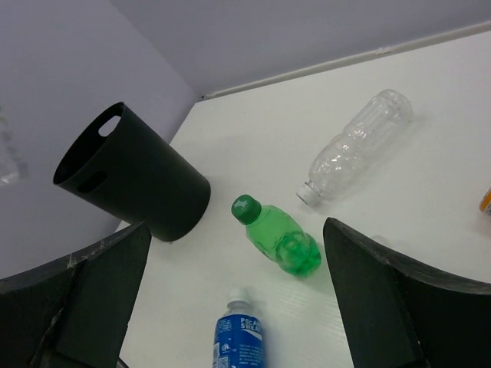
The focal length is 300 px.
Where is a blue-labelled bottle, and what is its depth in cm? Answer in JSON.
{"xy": [239, 337], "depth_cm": 36.9}
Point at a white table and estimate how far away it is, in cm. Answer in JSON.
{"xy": [430, 199], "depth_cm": 38.1}
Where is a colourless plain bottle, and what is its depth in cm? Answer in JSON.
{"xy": [353, 149], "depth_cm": 43.8}
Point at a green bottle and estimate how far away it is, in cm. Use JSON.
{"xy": [284, 238], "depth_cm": 35.8}
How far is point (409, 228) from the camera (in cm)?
37.7
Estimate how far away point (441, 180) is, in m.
0.39
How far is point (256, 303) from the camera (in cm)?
44.7
